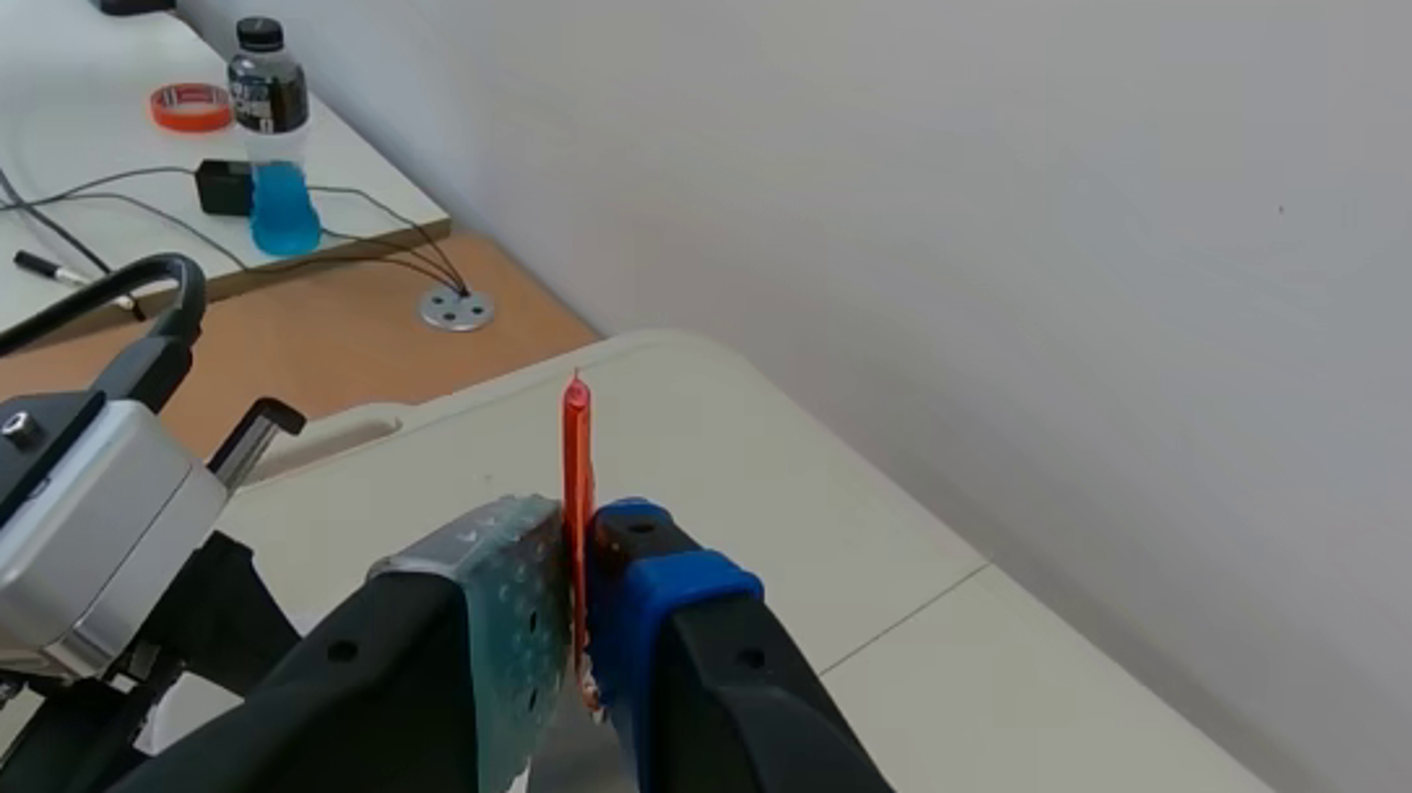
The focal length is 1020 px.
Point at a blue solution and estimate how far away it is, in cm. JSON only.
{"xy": [282, 209], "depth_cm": 103.3}
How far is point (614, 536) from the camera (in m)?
0.117
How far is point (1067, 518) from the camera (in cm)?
70.1
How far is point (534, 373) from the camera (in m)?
0.630
